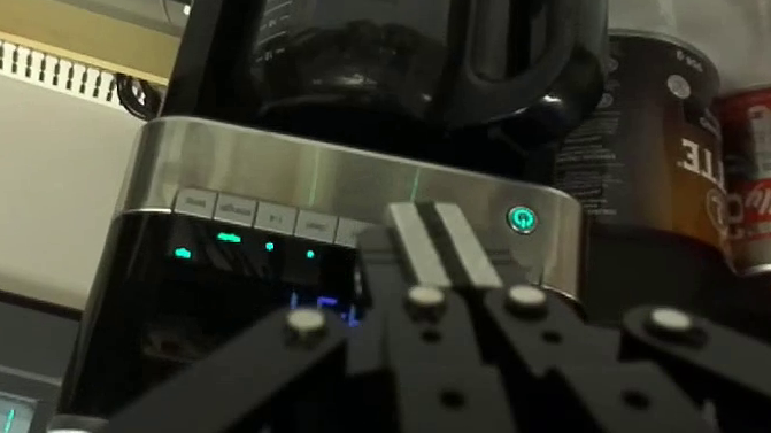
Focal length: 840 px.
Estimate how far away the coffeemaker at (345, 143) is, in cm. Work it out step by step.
True size ≈ 19.0 cm
Opposite edges: (168, 90), (582, 215)
Size in the image = √((582 - 168)² + (215 - 90)²) = 432 px
Depth = focal length × true size / size in the image = 840 × 19.0 / 432 = 36.9 cm
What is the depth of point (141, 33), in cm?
79.9
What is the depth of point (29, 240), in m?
0.73
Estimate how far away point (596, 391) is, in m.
0.10
